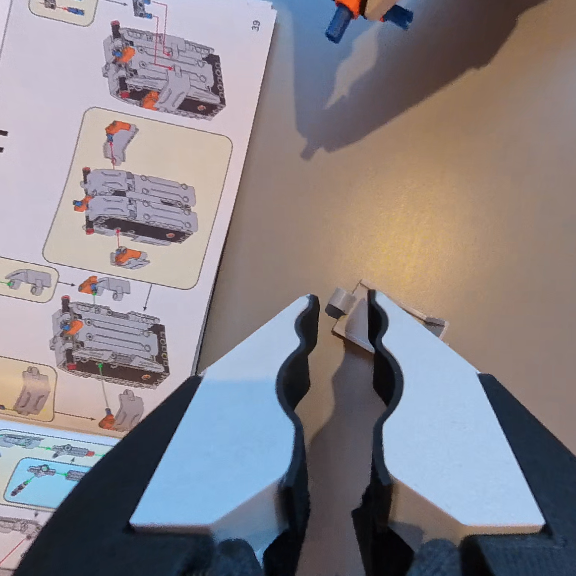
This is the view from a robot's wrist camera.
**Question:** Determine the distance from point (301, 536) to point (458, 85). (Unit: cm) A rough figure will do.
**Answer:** Around 20 cm

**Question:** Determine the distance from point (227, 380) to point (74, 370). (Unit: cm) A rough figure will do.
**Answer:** Around 9 cm

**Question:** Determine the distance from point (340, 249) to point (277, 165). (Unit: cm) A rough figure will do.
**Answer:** Around 4 cm

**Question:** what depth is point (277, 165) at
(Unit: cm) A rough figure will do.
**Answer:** Around 17 cm

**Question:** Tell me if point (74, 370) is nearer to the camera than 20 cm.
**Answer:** Yep

